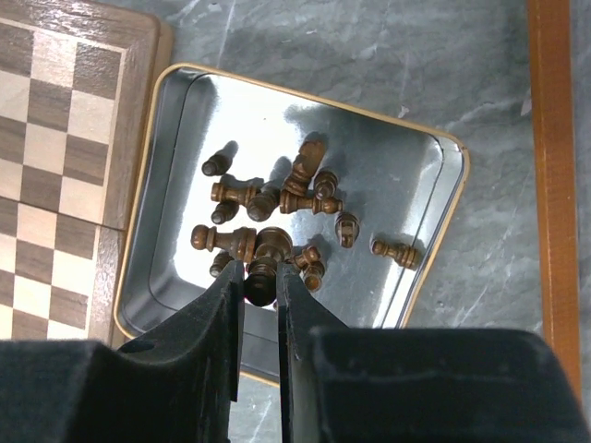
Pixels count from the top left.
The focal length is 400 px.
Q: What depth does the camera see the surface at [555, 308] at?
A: approximately 267 millimetres
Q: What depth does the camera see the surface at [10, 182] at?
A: approximately 278 millimetres
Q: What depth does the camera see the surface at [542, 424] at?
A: approximately 30 millimetres
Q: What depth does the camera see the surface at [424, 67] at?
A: approximately 262 millimetres
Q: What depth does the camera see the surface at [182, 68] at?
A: approximately 224 millimetres
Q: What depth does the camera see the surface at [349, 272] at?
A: approximately 295 millimetres
